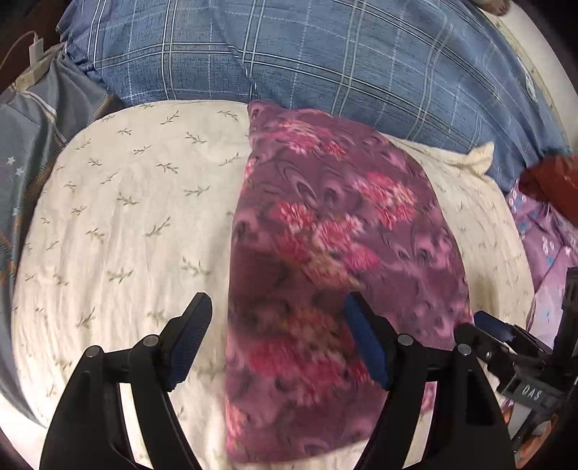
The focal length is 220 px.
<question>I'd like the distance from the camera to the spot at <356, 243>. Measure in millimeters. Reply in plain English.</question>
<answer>Measured from the camera, the spot at <356, 243> is 161 millimeters away.</answer>
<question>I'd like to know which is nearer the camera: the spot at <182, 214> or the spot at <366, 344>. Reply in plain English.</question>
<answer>Of the spot at <182, 214> and the spot at <366, 344>, the lower depth value goes to the spot at <366, 344>.</answer>
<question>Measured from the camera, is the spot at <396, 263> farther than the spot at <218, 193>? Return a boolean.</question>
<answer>False</answer>
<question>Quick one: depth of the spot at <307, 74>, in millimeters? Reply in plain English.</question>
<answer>The depth of the spot at <307, 74> is 288 millimeters.</answer>
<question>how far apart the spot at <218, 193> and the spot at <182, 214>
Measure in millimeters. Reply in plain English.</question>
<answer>The 3D distance between the spot at <218, 193> and the spot at <182, 214> comes to 39 millimeters.</answer>
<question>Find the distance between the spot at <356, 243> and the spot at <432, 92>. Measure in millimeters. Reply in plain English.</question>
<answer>Taking depth into account, the spot at <356, 243> and the spot at <432, 92> are 374 millimeters apart.</answer>
